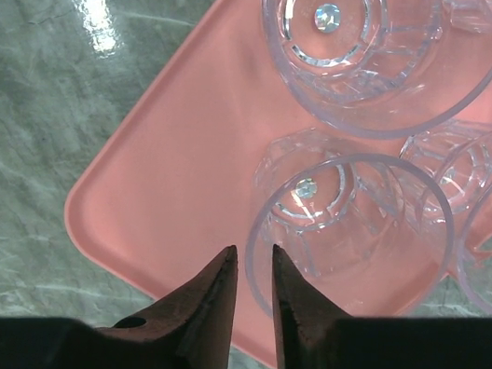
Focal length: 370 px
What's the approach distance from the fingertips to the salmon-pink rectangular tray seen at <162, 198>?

About 65 millimeters along the axis.

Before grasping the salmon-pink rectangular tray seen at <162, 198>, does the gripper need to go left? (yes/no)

yes

